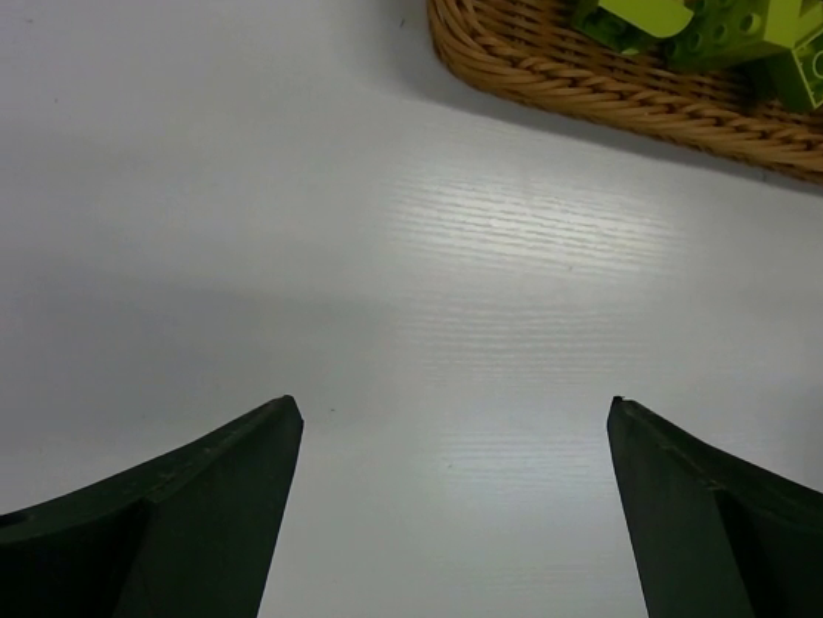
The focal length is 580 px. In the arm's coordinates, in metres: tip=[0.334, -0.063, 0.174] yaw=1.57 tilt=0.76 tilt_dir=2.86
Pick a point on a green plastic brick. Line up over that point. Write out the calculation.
Green plastic brick: pixel (743, 22)
Where the gripper would land: (382, 327)
Offset right in the image ≈ 0.159 m
Offset up in the image ≈ 0.142 m
Image right, in the arm's axes = (cos(yaw), sin(yaw)) = (cos(1.57), sin(1.57)) = (0.001, 1.000)
Image up, in the arm's axes = (-sin(yaw), cos(yaw)) = (-1.000, 0.001)
Move = offset right · image right + offset up · image up = 0.159 · (0.001, 1.000) + 0.142 · (-1.000, 0.001) = (-0.142, 0.159) m
Target = tip + move = (0.334, -0.063) + (-0.142, 0.159) = (0.192, 0.096) m
Length of the move = √((-0.142)² + 0.159²) = 0.213 m
Already lined up (within 0.02 m)? 0.213 ≥ 0.02, so no
